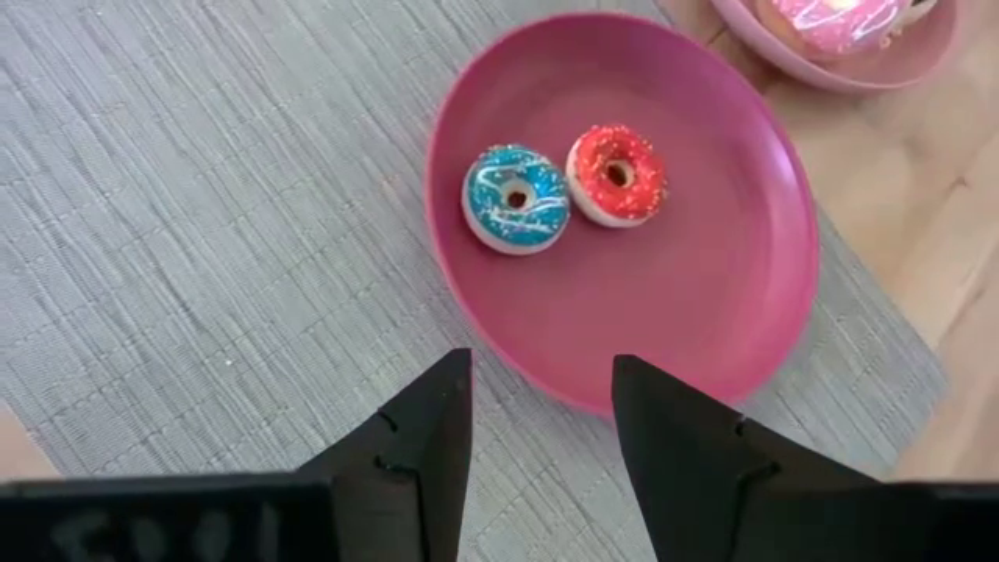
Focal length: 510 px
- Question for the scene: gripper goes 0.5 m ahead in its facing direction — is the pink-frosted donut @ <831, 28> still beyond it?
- no
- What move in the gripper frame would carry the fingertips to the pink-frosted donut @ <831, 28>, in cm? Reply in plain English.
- In the tool frame, the offset from the fingertips to the pink-frosted donut @ <831, 28> is 17.4 cm to the right, 9.6 cm up and 21.8 cm forward.
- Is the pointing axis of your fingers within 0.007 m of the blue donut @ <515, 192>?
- no
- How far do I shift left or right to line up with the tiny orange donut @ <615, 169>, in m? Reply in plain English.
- To line the gripper up with the tiny orange donut @ <615, 169>, it needs to move 0.043 m to the right.
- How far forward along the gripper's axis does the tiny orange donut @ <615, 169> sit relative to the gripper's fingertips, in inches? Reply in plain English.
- The forward offset of the tiny orange donut @ <615, 169> from the gripper's fingertips along the gripper's axis is 6.0 in.
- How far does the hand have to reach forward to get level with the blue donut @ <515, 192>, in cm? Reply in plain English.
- Counting only the direction the gripper points, the blue donut @ <515, 192> is ahead of the jaw tips by 13.5 cm.
